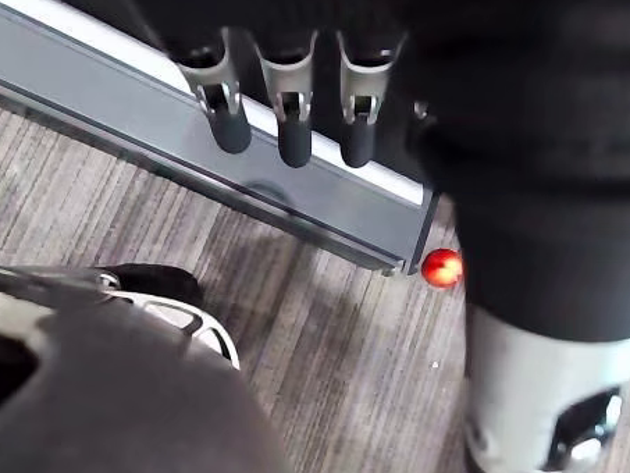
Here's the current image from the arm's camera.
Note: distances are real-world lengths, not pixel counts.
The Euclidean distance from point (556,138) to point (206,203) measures 21.5 inches.
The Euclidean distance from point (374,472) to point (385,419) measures 2.8 inches.
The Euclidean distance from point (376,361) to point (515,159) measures 22.3 inches.
